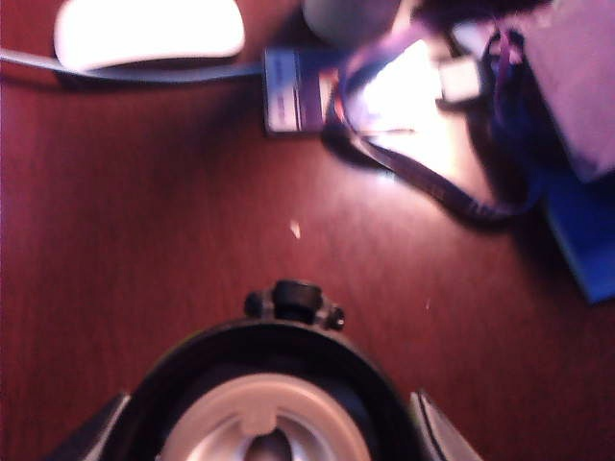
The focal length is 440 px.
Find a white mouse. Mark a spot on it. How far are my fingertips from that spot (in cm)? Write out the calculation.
Where the fingertips would meet: pixel (272, 399), depth ≈ 9.6 cm
White mouse: pixel (99, 34), depth ≈ 27.0 cm
Ahead = object depth - fingertip depth = 27.0 - 9.6 = 17.4 cm
Right of the fingertips ≈ -12.2 cm
Down from the fingertips ≈ -15.7 cm
Total distance = √(ahead² + right² + down²) = √(17.4² + (-12.2)² + (-15.7)²) = 26.4 cm
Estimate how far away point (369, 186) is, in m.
0.258
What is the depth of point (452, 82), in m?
0.278
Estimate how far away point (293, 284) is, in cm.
9.4
